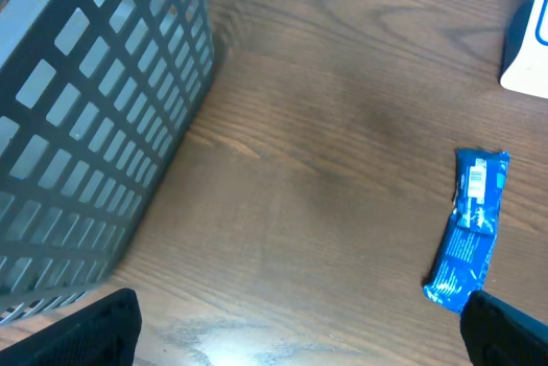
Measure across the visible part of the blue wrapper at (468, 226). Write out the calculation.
True size: about 19.0 cm
Endpoints: (449, 309), (487, 151)
Size in pixels = sqrt((487 - 449)^2 + (309 - 151)^2) = 163 px
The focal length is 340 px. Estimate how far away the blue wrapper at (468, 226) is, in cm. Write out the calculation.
Depth = focal length * true size / size in pixels = 340 * 19.0 / 163 = 39.6 cm
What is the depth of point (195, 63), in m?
0.358
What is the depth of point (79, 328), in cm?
7.4
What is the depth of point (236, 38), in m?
0.468
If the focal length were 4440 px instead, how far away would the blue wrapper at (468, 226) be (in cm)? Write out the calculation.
Depth = focal length * true size / size in pixels = 4440 * 19.0 / 163 = 517.5 cm
